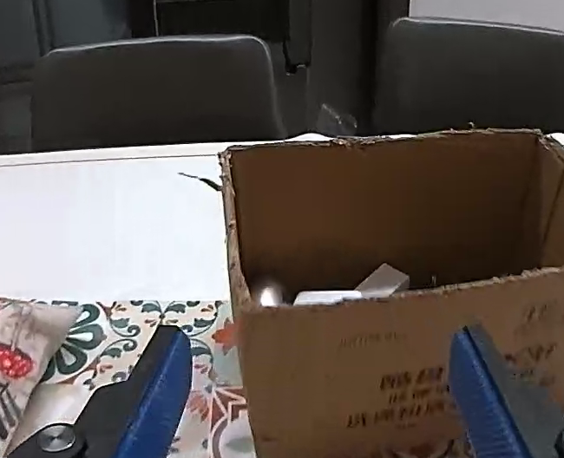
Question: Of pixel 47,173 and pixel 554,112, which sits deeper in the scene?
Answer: pixel 554,112

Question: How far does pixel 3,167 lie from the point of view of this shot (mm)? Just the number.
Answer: 651

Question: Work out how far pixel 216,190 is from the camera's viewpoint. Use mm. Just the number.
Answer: 585

